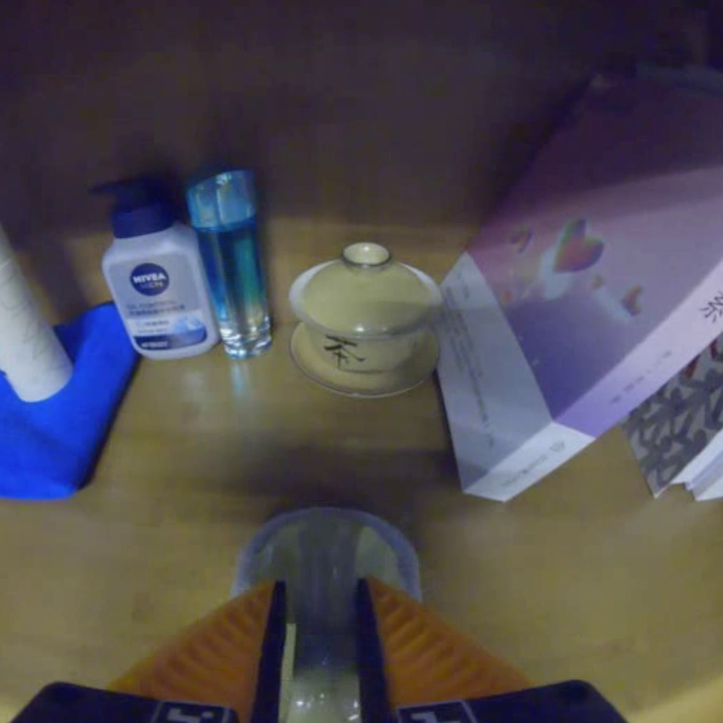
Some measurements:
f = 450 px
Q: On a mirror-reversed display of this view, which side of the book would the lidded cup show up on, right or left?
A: Right.
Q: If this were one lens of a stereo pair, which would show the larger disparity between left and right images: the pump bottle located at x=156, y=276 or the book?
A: The book.
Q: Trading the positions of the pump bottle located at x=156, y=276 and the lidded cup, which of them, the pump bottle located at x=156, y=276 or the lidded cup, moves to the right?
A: The pump bottle.
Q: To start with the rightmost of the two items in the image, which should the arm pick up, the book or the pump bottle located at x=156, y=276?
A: The book.
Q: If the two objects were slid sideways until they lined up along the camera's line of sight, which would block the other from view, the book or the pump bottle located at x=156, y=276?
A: The book.
